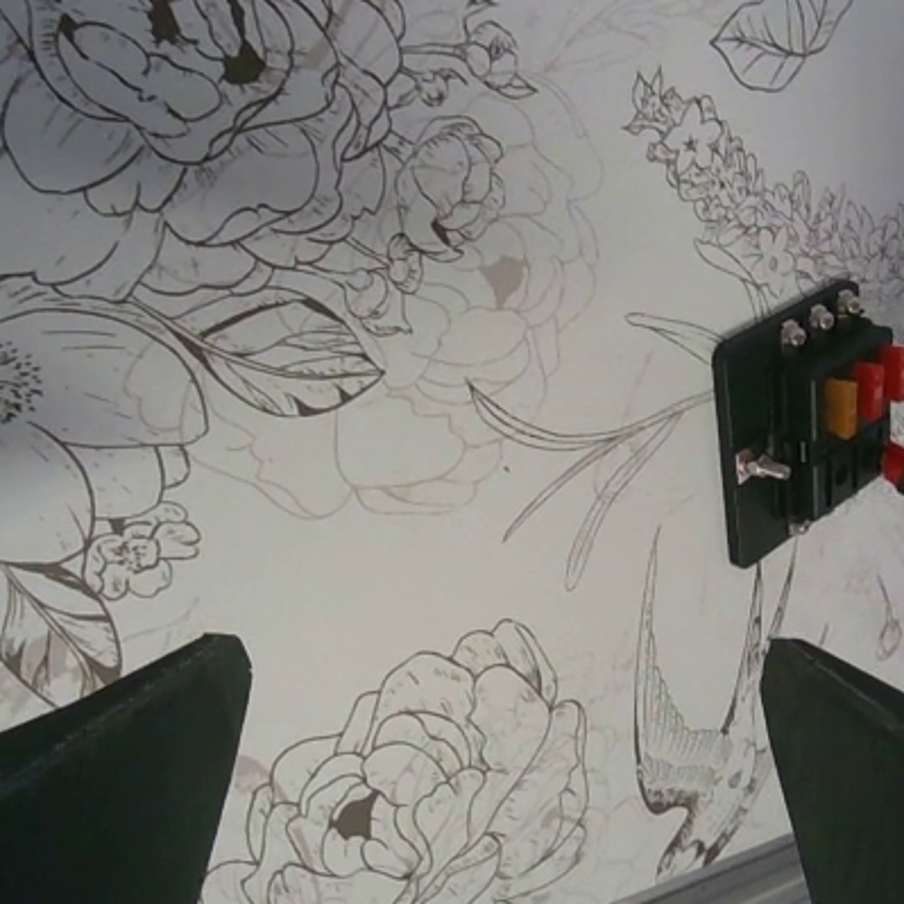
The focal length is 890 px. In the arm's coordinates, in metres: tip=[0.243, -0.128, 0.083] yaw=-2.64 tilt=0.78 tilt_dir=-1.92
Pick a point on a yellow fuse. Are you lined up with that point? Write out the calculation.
Yellow fuse: pixel (841, 395)
Going straight down, the gripper lands at: (281, 518)
Gap right in the picture ≈ 0.185 m
Gap up in the picture ≈ 0.008 m
Picture right, in the arm's axes = (cos(yaw), sin(yaw)) = (cos(-2.64), sin(-2.64)) = (-0.877, -0.481)
Picture up, in the arm's axes = (-sin(yaw), cos(yaw)) = (0.481, -0.877)
Move = gap right × picture right + gap up × picture up = 0.185 × (-0.877, -0.481) + 0.008 × (0.481, -0.877) = (-0.158, -0.096) m
Target = tip + move = (0.243, -0.128) + (-0.158, -0.096) = (0.085, -0.224) m
Distance to move = √((-0.158)² + (-0.096)²) = 0.185 m
Lined up (within 0.02 m)? 0.185 ≥ 0.02, so no
